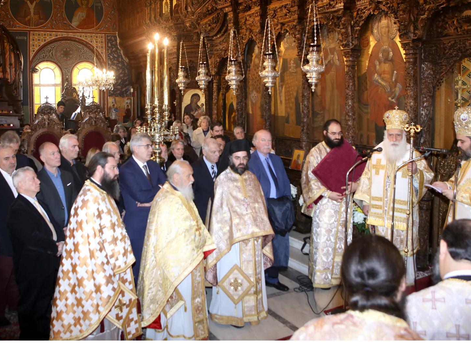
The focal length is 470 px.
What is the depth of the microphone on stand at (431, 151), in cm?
513.3
